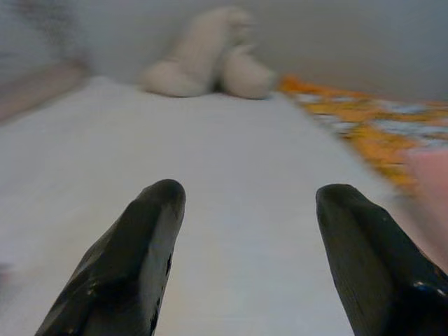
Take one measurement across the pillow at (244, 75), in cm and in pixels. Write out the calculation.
Physical span ≈ 19.9 cm
Edge pixels: (227, 55), (264, 98)
Apparent span = √((264 − 227)² + (98 − 55)²) = 57 px
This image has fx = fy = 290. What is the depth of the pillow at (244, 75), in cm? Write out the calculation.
Distance = focal length × physical span ÷ apparent span = 290 × 19.9 ÷ 57 = 101.2 cm
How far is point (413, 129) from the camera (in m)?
0.87
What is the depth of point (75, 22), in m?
1.02
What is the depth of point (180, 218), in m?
0.11
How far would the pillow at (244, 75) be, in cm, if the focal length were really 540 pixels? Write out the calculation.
Distance = focal length × physical span ÷ apparent span = 540 × 19.9 ÷ 57 = 188.5 cm
